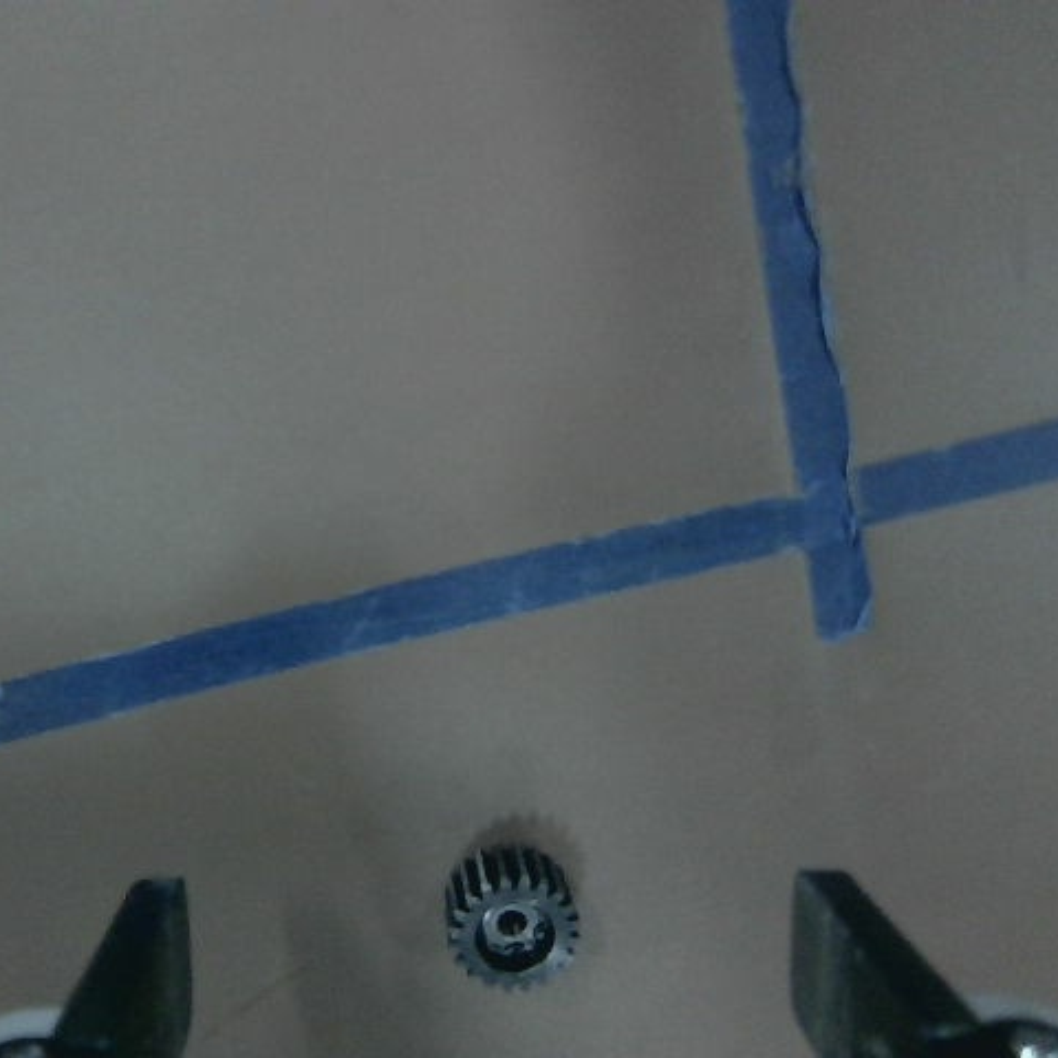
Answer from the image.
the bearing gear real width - 22 millimeters
